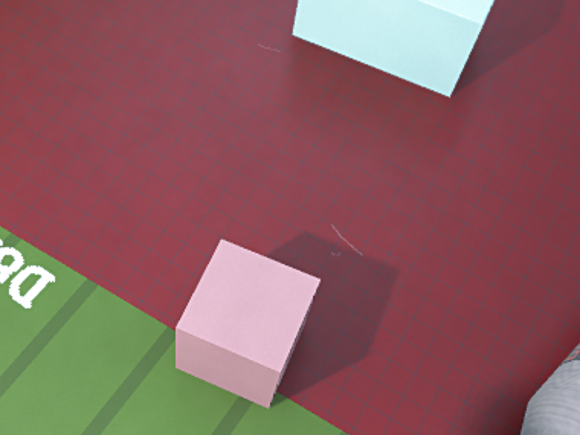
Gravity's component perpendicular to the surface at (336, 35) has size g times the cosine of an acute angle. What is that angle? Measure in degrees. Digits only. 90
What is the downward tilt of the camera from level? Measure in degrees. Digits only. 58
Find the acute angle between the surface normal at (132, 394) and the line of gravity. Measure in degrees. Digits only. 0
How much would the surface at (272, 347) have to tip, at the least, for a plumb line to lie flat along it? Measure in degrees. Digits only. 90
